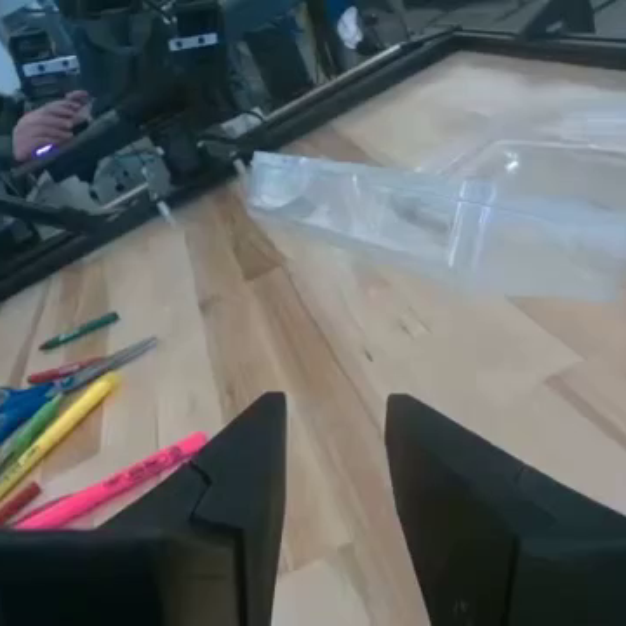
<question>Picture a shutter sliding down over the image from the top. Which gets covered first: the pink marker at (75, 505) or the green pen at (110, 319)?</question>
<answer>the green pen</answer>
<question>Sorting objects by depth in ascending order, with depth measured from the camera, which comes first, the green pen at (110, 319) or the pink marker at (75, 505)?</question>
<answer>the pink marker</answer>
